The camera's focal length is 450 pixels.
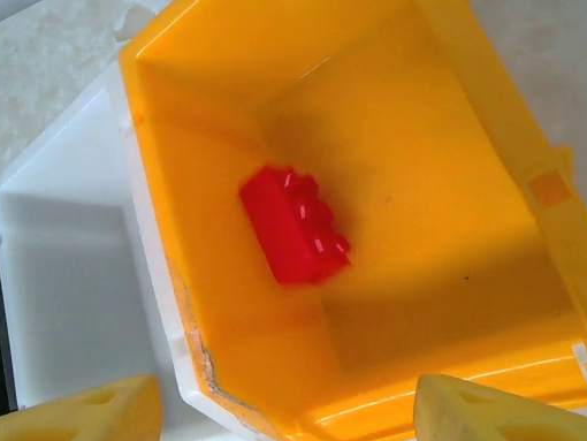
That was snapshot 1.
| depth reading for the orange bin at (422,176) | 19.2 cm |
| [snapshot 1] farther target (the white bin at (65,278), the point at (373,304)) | The white bin at (65,278) |
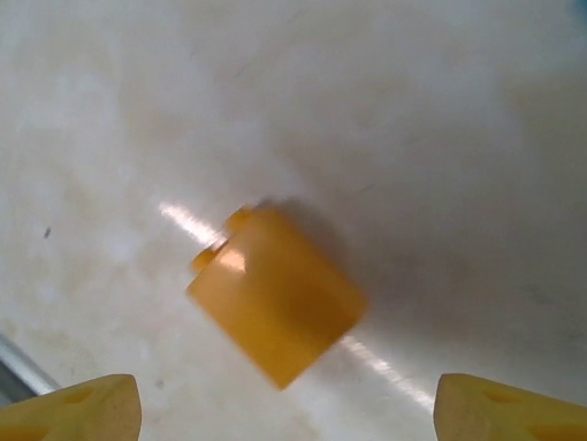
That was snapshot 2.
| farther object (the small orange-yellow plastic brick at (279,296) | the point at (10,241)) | The point at (10,241) |
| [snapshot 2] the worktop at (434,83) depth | 11.5 cm |
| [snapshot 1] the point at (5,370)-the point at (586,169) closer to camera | The point at (586,169) |
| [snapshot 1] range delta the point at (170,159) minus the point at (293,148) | -5.3 cm |
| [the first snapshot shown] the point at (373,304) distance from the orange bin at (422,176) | 5.9 cm |
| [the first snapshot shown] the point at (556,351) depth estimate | 12.5 cm |
